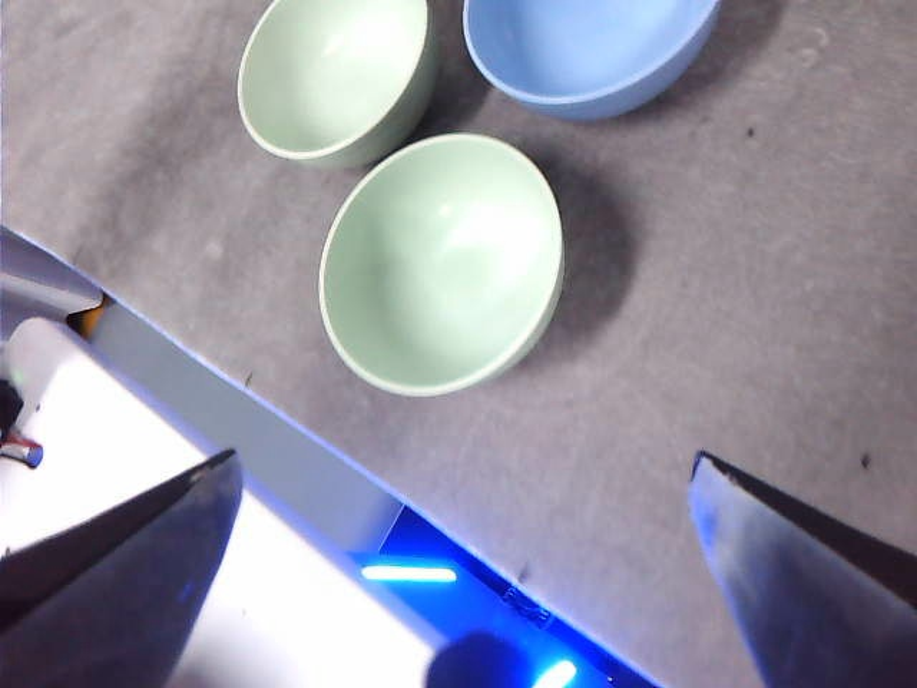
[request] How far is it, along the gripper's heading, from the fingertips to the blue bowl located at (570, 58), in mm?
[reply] 299 mm
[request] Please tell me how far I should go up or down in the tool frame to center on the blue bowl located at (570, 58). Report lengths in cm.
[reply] 9.0 cm up
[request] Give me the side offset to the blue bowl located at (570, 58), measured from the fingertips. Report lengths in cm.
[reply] 6.0 cm right
